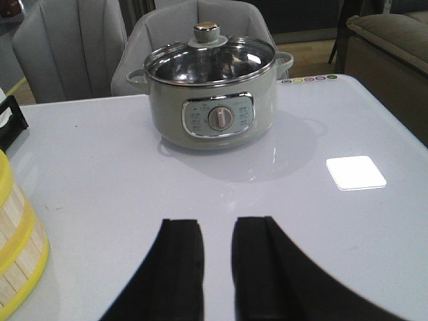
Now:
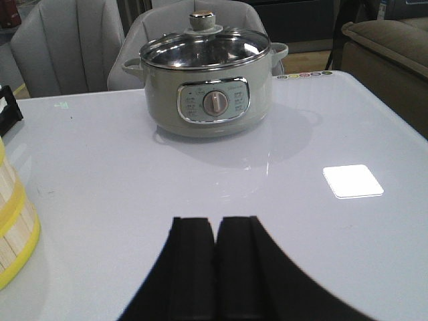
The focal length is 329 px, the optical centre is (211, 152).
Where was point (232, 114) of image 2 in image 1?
[237, 129]
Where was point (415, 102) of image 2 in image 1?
[421, 101]
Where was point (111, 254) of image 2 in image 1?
[119, 276]
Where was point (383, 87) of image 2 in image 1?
[388, 84]
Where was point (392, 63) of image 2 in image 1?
[398, 60]
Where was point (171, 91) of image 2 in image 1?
[176, 106]
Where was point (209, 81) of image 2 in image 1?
[214, 97]
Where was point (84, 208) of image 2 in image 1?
[92, 226]
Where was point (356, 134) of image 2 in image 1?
[361, 145]
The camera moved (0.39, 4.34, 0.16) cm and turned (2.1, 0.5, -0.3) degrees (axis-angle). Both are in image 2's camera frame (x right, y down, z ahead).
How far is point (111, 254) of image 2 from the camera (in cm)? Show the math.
Same point in image 1: (119, 276)
Lens distortion: small
Without the rotation = (119, 276) rotated by (-2.1, -0.5, 0.3) degrees = (114, 290)
Shift in y = 290 − 254 = 36 px
Pixels from centre = 290 − 152 = 138 px
Depth = (focal length × move down − pixels from centre × move ahead) ÷ shift = (329 × 4.34 − 138 × 0.16) ÷ 36 = (1427.86 − 22.08) ÷ 36 = 1405.78 ÷ 36 = 39.0 cm
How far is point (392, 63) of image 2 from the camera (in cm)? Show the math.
Same point in image 1: (398, 60)
Lens distortion: small
Without the rotation = (398, 60) rotated by (-2.1, -0.5, 0.3) degrees = (393, 74)
Shift in y = 74 − 63 = 11 px
Pixels from centre = 74 − 152 = -78 px
Depth = (focal length × move down − pixels from centre × move ahead) ÷ shift = (329 × 4.34 − (-78) × 0.16) ÷ 11 = (1427.86 − (-12.48)) ÷ 11 = 1440.34 ÷ 11 = 130.9 cm
